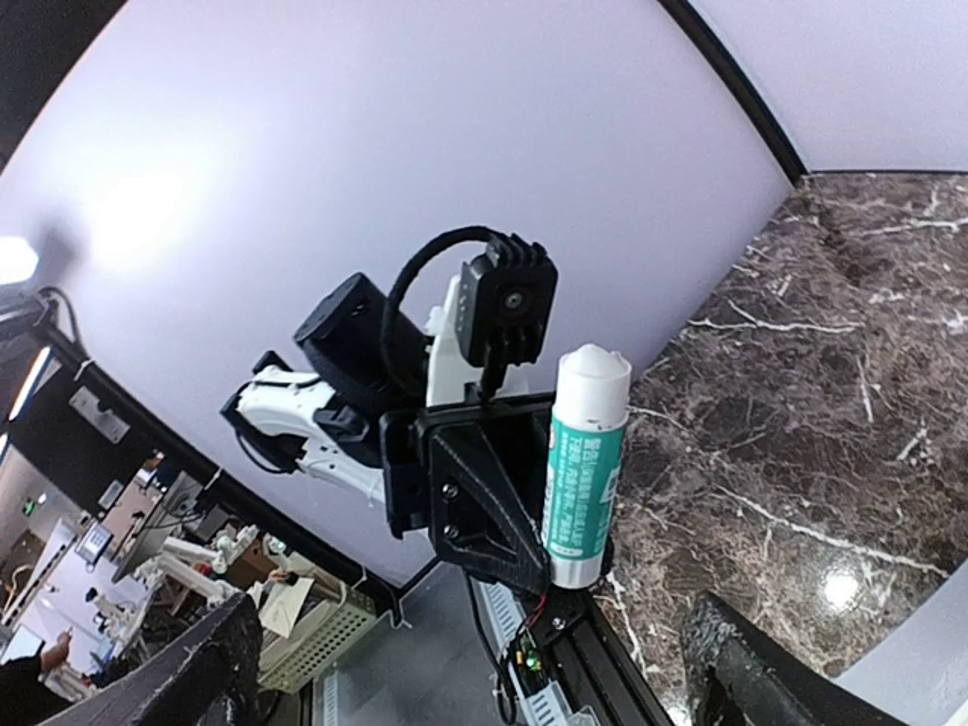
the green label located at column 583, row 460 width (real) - 0.9 in
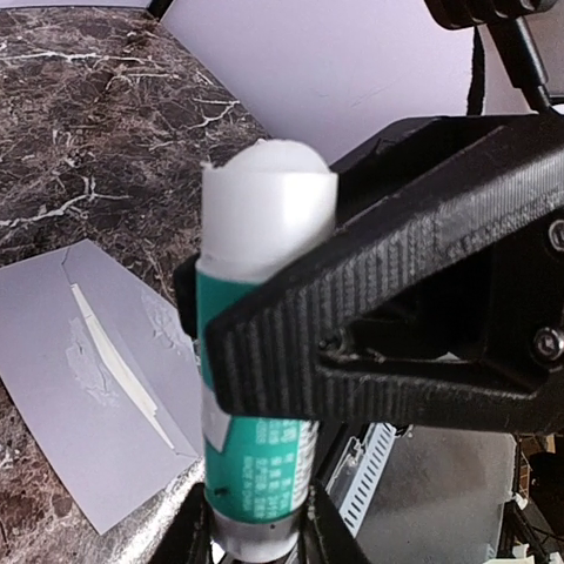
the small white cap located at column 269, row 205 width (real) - 0.8 in
